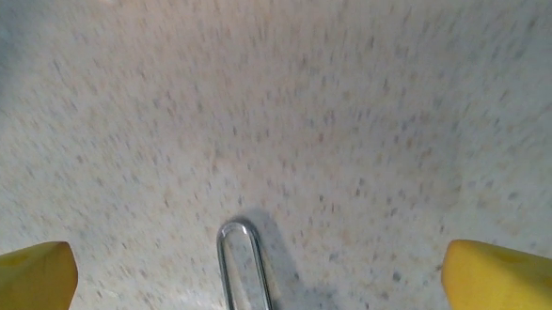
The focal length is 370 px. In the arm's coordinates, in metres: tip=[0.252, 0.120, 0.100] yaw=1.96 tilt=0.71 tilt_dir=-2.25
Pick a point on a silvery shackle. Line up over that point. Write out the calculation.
Silvery shackle: pixel (242, 266)
Where the gripper would land: (331, 222)
Error right in the picture ≈ -0.048 m
Error up in the picture ≈ -0.024 m
Picture right, in the arm's axes = (cos(yaw), sin(yaw)) = (cos(1.96), sin(1.96)) = (-0.379, 0.925)
Picture up, in the arm's axes = (-sin(yaw), cos(yaw)) = (-0.925, -0.379)
Move = error right × picture right + error up × picture up = -0.048 × (-0.379, 0.925) + (-0.024) × (-0.925, -0.379) = (0.040, -0.035) m
New position = tip + move = (0.252, 0.120) + (0.040, -0.035) = (0.292, 0.085) m
Distance to move = √(0.040² + (-0.035)²) = 0.053 m
Lined up already (within 0.02 m)? 0.053 ≥ 0.02, so no
